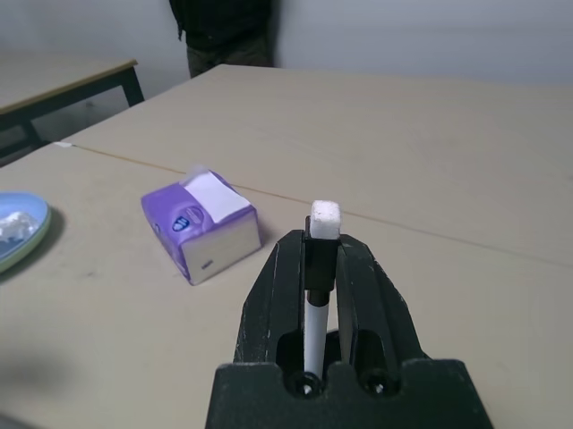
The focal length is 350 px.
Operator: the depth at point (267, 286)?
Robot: 3.9 inches.
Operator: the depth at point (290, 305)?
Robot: 3.5 inches.
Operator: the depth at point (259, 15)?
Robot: 51.7 inches.
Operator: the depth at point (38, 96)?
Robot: 42.4 inches.
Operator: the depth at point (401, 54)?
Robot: 46.5 inches.
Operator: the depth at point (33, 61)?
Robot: 59.2 inches.
